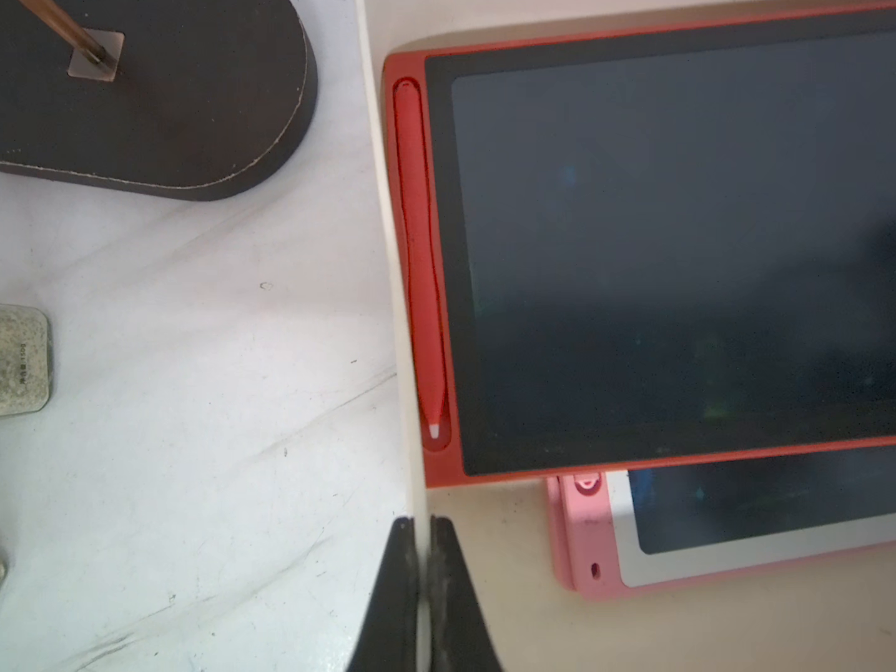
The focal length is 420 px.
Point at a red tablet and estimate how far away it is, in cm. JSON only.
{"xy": [698, 210], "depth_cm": 13.7}
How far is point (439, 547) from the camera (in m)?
0.07
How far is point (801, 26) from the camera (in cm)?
14.3
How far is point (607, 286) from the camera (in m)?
0.14
